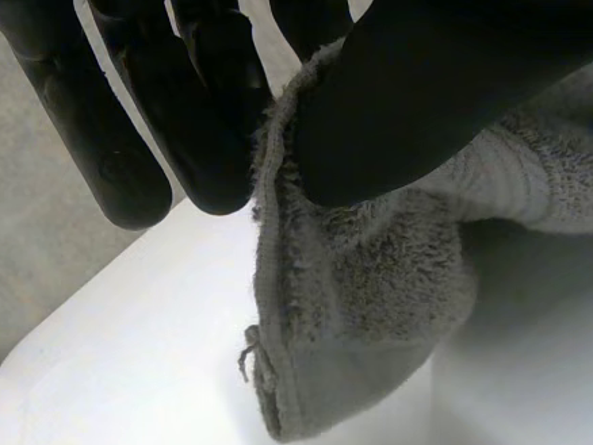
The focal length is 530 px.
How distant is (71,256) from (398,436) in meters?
0.55

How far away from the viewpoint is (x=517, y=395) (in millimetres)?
226

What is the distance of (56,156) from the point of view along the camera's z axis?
642 millimetres

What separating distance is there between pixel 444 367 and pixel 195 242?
1.233 ft

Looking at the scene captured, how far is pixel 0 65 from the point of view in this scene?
0.59 meters

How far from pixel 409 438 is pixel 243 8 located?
0.59 m

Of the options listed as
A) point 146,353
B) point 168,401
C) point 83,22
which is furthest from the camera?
point 83,22

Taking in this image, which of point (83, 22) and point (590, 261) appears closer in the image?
point (590, 261)

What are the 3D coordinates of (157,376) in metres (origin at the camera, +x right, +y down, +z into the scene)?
(-0.111, 0.123, 0.421)

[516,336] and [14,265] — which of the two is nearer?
[516,336]

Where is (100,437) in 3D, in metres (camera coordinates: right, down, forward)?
(-0.149, 0.163, 0.397)

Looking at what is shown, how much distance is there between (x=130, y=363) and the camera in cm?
46.3

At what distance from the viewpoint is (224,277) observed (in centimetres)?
48.0

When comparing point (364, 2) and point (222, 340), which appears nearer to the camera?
point (222, 340)

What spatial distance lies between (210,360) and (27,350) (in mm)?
365

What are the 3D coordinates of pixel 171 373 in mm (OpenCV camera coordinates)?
(-98, 118, 410)

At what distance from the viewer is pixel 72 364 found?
53.3 centimetres

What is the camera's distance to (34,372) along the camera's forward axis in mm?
577

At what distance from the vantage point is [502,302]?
267mm

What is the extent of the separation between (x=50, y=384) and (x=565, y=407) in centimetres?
48.4

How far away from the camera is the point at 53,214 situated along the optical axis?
0.66 meters

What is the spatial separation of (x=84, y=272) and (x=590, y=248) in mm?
604

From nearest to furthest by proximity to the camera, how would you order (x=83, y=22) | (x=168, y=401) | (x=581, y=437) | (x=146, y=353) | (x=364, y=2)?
(x=581, y=437) → (x=168, y=401) → (x=146, y=353) → (x=83, y=22) → (x=364, y=2)
